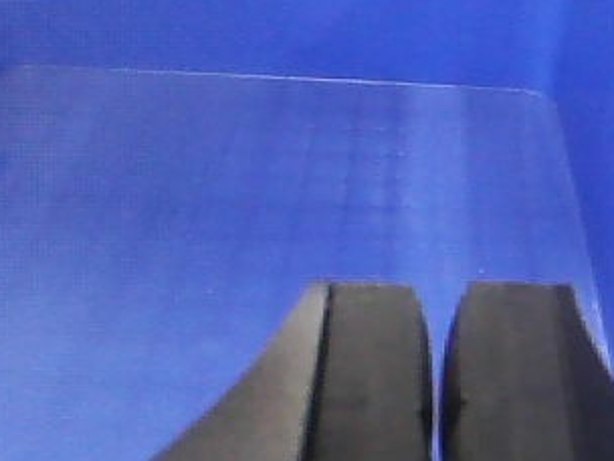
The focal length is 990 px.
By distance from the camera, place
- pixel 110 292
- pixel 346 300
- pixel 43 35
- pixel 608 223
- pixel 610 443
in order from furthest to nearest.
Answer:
pixel 43 35
pixel 110 292
pixel 608 223
pixel 346 300
pixel 610 443

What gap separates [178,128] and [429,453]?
16.31 inches

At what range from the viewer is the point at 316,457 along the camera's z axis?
90 mm

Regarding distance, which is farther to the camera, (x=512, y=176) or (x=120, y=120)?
(x=120, y=120)

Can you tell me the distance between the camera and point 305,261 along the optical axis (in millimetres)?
409

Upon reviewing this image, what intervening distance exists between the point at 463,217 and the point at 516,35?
0.124 meters

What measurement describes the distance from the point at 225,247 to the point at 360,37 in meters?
0.156

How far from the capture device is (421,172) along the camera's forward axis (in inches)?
18.07

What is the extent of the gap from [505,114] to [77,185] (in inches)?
8.26

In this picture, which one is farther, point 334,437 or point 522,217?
point 522,217

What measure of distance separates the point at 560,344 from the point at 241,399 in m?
0.034

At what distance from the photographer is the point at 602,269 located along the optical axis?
0.381 m

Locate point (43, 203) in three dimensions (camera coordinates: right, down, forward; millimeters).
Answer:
(-113, -13, 444)

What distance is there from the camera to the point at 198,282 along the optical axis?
401 millimetres

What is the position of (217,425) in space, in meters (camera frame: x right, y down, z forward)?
(-0.008, 0.017, 0.092)

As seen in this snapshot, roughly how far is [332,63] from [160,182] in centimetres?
12.2

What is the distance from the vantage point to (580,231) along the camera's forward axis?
1.376 ft

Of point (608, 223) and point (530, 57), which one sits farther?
point (530, 57)

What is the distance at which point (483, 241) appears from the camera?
1.368 ft

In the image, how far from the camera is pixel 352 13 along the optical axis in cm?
50.6

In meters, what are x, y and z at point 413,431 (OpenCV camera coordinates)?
(0.010, 0.018, 0.093)

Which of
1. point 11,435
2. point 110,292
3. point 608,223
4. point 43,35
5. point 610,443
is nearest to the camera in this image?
point 610,443

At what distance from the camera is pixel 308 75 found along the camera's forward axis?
527 millimetres
